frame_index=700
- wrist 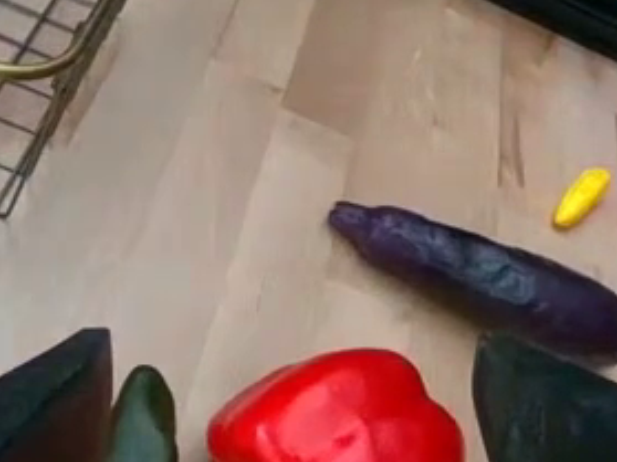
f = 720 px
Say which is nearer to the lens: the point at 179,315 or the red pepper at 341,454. The red pepper at 341,454, it seems.
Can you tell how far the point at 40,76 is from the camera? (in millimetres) 202 millimeters or so.
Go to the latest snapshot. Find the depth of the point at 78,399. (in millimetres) 88 millimeters.
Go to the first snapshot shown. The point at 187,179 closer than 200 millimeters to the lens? no
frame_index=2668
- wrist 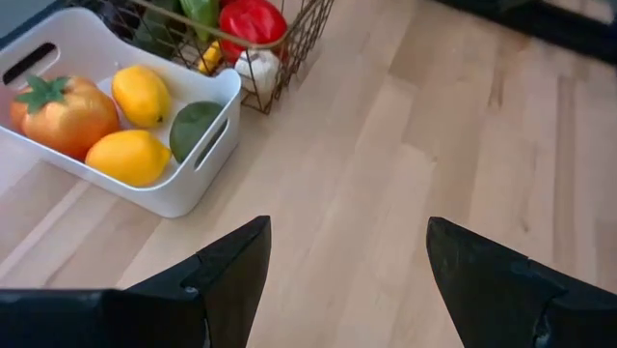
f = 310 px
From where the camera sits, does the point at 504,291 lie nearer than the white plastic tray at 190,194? yes
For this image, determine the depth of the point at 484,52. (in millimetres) Approximately 466 millimeters.
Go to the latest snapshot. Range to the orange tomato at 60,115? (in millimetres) I'd say 260 millimeters.
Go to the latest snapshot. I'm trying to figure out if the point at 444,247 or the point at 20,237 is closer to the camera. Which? It's the point at 444,247.
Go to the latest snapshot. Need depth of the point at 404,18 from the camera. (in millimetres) About 480 millimeters from the camera.
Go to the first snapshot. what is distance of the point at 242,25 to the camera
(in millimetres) Around 437 millimeters.
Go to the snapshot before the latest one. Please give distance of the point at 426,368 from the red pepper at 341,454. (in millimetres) I'd say 124 millimeters.
